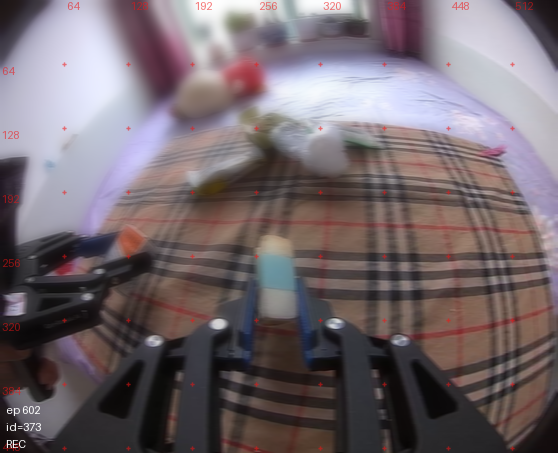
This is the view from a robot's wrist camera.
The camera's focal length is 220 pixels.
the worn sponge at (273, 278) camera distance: 4.3in
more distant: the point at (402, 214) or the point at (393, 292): the point at (402, 214)
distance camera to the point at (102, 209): 26.8in
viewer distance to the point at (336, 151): 7.0in
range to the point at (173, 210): 8.6in
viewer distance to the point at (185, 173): 10.3in
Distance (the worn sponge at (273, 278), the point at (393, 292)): 3.2in
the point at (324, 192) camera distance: 7.3in
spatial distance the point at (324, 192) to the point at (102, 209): 36.7in
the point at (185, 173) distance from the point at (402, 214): 10.2in
